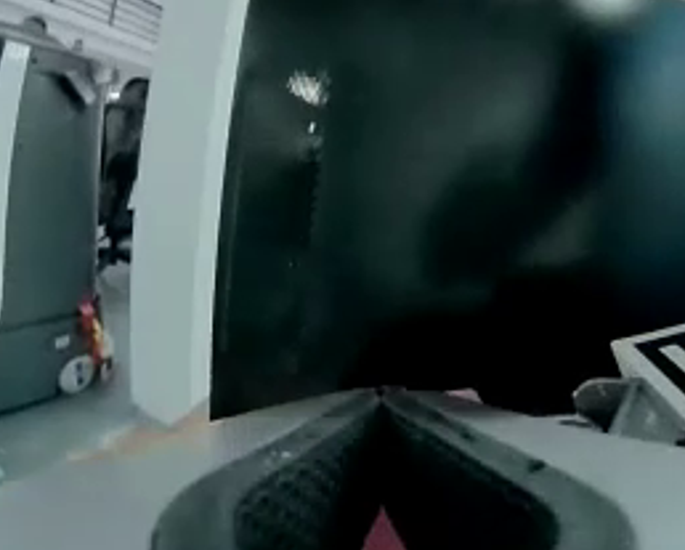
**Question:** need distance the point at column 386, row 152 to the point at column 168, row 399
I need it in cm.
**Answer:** About 120.1 cm.

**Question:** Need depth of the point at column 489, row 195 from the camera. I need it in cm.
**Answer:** About 22.4 cm.

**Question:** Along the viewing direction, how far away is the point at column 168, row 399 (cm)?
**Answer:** About 119.3 cm.

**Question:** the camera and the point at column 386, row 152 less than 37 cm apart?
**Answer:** Yes.

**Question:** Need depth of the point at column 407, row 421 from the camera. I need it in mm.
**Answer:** About 104 mm.

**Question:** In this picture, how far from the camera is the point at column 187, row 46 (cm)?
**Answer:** About 92.1 cm.

